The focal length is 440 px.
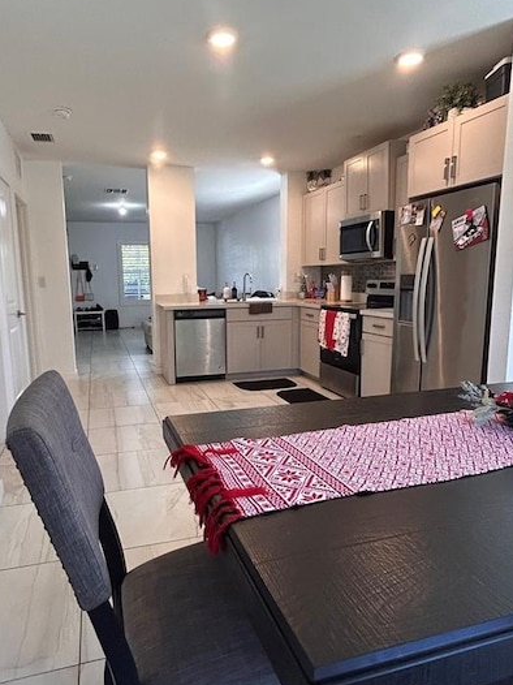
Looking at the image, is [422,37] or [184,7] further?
[422,37]

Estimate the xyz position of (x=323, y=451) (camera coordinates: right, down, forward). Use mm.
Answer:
(161, 273, 1108)

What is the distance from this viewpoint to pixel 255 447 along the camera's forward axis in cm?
111

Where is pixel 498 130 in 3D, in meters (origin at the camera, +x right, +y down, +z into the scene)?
(1.35, -1.19, 2.64)

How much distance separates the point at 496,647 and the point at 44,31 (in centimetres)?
293

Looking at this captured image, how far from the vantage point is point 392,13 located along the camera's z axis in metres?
2.26

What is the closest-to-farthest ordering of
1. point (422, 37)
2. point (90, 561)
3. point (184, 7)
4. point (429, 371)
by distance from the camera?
point (90, 561), point (184, 7), point (422, 37), point (429, 371)

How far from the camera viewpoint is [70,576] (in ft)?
2.21

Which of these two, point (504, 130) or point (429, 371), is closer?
point (504, 130)

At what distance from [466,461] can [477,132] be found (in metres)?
2.44

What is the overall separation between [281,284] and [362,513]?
16.3 feet

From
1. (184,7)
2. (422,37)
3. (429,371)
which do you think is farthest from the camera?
(429,371)

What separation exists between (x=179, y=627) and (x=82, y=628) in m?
0.77

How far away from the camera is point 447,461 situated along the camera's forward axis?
42.1 inches

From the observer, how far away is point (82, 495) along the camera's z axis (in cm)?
87

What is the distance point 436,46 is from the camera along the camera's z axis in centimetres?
261

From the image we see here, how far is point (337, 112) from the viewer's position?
357cm

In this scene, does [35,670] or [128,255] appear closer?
[35,670]

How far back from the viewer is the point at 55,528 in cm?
67

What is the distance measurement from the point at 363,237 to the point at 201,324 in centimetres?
191

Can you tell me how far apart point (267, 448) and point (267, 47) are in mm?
2381

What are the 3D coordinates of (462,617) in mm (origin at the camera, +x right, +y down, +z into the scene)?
(263, 357, 588)

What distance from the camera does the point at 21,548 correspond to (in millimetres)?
1844
